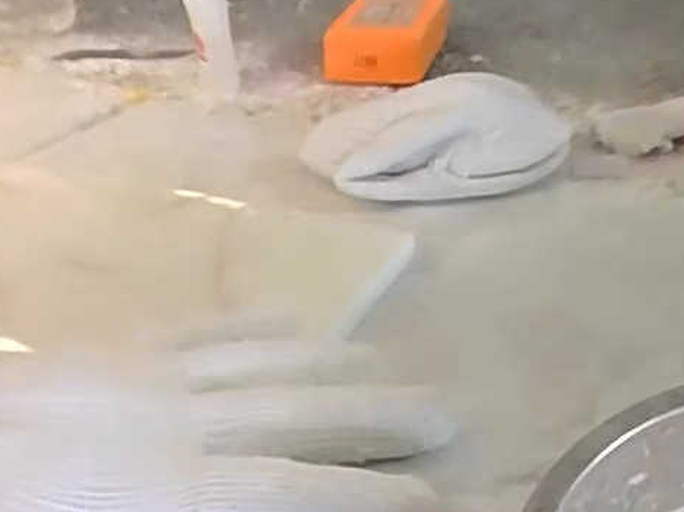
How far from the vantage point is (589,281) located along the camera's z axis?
1.120ft

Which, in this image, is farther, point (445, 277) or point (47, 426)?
point (445, 277)

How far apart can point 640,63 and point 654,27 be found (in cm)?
6.2

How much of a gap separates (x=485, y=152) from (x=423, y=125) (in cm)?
2.9

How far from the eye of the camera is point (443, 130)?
15.33 inches

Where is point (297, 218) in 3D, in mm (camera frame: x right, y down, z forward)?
(-18, -15, 381)

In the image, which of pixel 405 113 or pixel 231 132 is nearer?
pixel 405 113

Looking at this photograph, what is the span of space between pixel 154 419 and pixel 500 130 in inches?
8.19

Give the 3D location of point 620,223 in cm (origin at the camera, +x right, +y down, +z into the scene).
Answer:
(11.5, -1.4, 37.7)

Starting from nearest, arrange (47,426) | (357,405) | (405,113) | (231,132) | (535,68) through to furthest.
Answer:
1. (47,426)
2. (357,405)
3. (405,113)
4. (231,132)
5. (535,68)

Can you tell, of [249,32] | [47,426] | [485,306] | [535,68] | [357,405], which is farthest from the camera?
[249,32]

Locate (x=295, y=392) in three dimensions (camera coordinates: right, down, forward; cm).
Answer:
(-1.3, 3.9, 26.5)

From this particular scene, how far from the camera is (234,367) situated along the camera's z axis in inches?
10.55

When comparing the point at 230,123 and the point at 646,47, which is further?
the point at 646,47

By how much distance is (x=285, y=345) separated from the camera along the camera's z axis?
0.926ft

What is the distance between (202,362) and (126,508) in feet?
0.179

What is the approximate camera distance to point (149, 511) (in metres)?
0.226

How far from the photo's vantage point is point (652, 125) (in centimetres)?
44.4

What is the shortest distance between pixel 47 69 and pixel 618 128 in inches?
14.94

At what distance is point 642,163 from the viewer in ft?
1.410

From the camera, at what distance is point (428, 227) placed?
37.9 centimetres

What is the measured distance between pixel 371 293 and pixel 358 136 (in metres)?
0.092

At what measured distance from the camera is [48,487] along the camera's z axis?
8.62 inches
